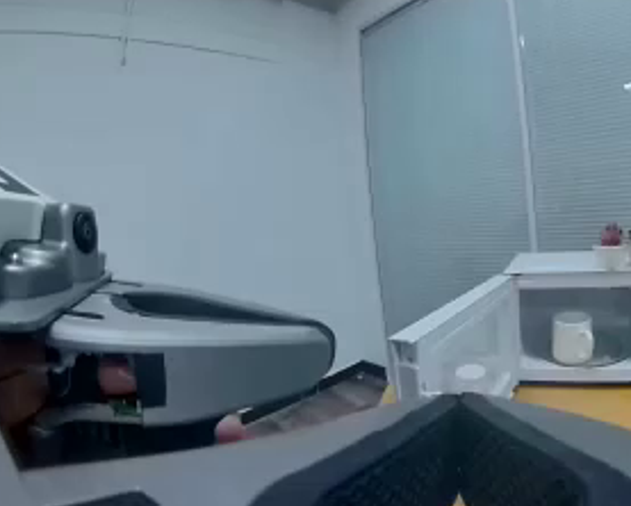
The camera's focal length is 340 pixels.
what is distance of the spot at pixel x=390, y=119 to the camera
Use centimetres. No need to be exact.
192

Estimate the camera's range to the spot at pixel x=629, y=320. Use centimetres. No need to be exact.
61

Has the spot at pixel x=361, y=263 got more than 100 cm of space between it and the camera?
yes

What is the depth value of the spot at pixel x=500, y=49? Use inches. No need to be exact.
49

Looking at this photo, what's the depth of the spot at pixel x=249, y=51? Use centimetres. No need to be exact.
196

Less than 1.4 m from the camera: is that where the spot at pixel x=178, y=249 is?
no

